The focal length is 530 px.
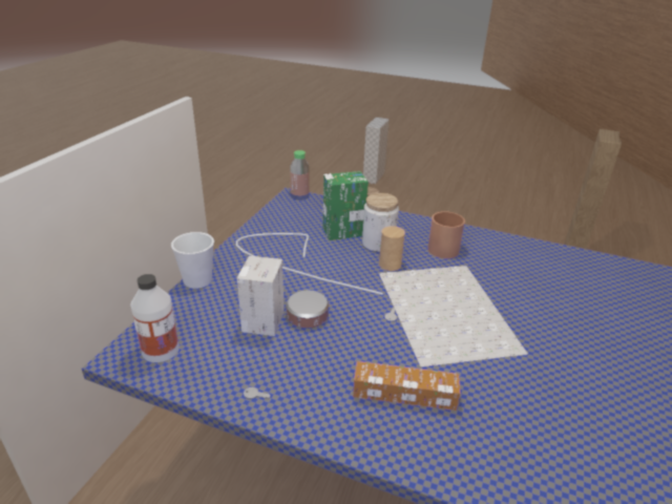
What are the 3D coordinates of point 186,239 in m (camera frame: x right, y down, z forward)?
(-0.323, -0.026, 1.137)

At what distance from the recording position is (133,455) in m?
1.56

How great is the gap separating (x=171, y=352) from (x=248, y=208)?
1.99m

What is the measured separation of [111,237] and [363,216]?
0.65 m

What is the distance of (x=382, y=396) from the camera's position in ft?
2.87

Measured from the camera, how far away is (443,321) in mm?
1060

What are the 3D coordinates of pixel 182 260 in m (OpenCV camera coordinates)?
(-0.317, 0.018, 1.086)

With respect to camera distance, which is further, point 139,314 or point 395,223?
point 395,223

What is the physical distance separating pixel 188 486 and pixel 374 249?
86.7cm

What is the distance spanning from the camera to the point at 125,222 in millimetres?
1397

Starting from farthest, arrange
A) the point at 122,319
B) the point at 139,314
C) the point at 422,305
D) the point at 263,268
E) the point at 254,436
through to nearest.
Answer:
1. the point at 122,319
2. the point at 422,305
3. the point at 263,268
4. the point at 139,314
5. the point at 254,436

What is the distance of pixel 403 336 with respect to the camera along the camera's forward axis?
1.02 metres

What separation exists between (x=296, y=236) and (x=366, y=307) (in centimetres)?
32.1

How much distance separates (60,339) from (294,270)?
0.60 metres

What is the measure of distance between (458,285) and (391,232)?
189 mm

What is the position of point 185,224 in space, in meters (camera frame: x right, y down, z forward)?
(-0.474, -0.087, 1.655)

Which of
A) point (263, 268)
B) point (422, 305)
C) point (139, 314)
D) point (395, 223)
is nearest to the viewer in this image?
point (139, 314)

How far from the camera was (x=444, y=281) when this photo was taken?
1177 mm

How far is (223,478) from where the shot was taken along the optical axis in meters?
1.51

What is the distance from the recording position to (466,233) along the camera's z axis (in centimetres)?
136.1

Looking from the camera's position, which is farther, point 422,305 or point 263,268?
point 422,305

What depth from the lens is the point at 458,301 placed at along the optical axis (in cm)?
111.7
